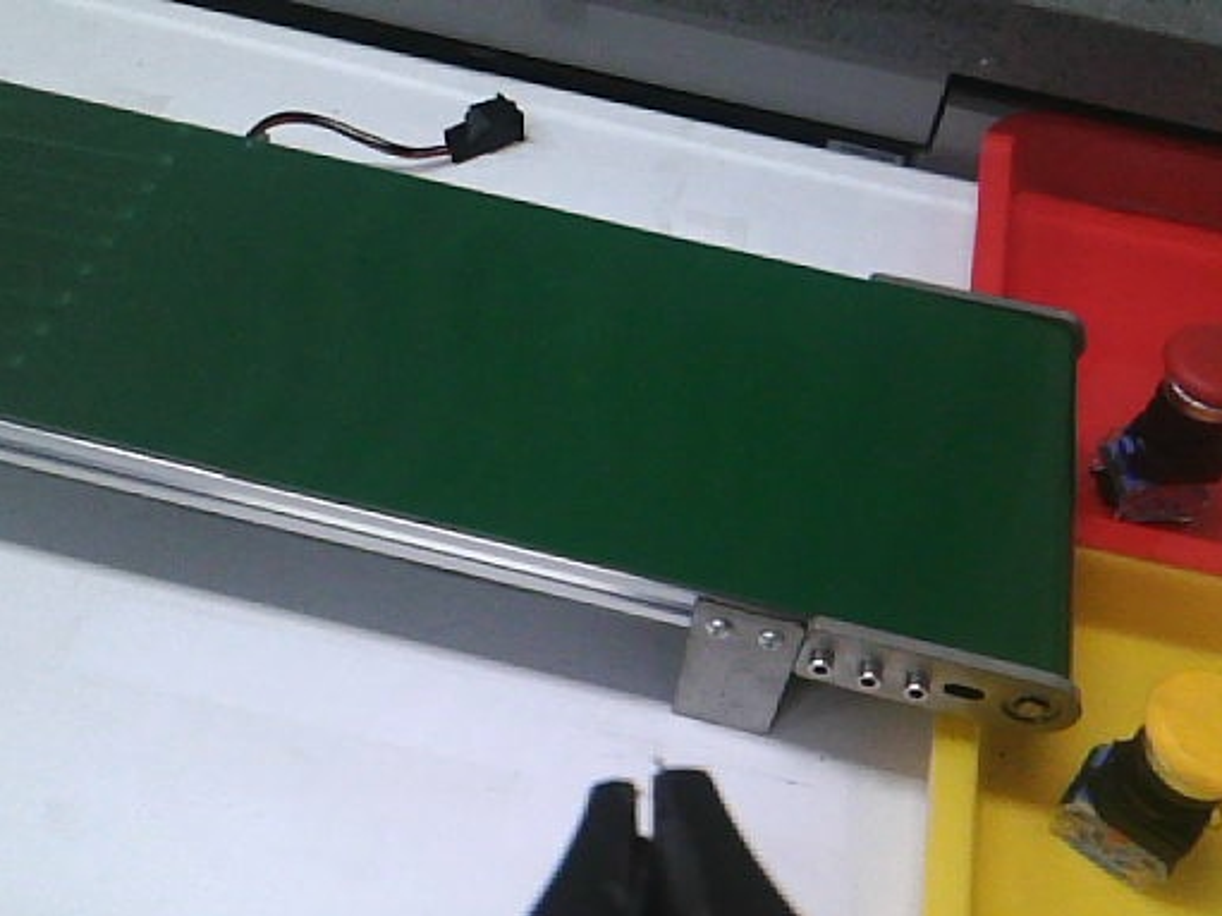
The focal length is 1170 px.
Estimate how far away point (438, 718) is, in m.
0.388
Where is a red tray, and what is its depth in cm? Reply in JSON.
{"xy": [1144, 233], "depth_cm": 56.0}
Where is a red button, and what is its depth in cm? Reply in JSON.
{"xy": [1218, 364], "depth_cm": 40.0}
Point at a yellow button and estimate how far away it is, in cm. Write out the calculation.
Pixel: (1213, 735)
Opposite edges: (1216, 673), (1216, 800)
Apparent size = 800 - 673 = 127 px
True size: about 3.5 cm
Depth = focal length * true size / apparent size = 1170 * 3.5 / 127 = 32.2 cm
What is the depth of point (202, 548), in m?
0.418
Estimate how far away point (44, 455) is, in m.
0.360
